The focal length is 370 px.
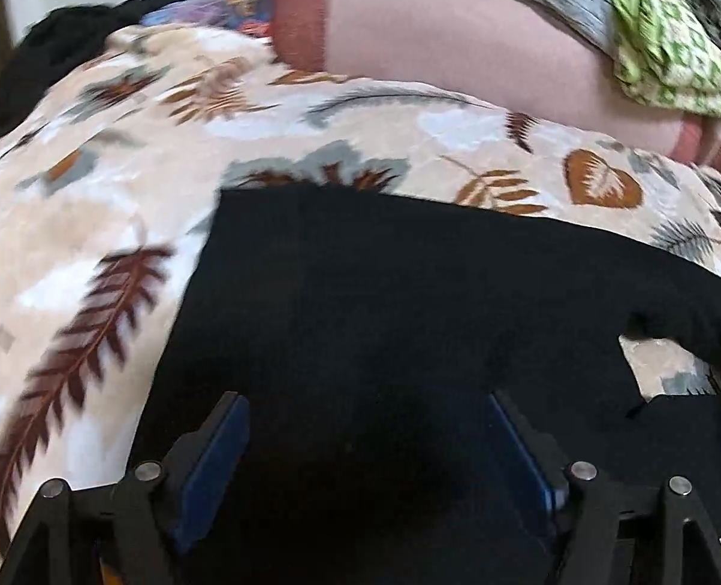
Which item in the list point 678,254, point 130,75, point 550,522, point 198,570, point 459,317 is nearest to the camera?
point 550,522

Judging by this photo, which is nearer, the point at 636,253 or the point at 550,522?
the point at 550,522

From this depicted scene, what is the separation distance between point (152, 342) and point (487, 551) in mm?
196

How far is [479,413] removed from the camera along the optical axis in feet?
0.54

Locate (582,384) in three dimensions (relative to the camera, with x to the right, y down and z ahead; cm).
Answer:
(12.8, 5.3, 18.0)

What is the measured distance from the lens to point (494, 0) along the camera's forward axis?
0.38 m

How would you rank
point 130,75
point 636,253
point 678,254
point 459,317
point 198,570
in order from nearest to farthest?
point 198,570, point 459,317, point 636,253, point 678,254, point 130,75

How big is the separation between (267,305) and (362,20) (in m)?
0.44

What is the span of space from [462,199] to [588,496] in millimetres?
259

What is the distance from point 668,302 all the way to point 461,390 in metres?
0.20

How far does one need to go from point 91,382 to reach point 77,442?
35 millimetres

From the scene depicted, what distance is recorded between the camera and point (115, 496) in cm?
5.8

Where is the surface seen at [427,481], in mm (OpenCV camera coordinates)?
(29, 82, 143)

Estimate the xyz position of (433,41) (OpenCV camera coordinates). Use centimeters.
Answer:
(9.9, -34.9, 41.9)

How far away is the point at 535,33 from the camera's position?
15.34 inches

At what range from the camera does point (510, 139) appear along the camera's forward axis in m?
0.36

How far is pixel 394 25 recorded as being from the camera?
41.0cm

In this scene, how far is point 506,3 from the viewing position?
1.230 ft

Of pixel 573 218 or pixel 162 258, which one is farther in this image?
pixel 573 218

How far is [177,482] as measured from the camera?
2.64 inches

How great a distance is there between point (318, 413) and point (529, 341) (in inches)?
4.82

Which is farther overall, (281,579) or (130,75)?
(130,75)

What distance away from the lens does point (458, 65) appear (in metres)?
0.44
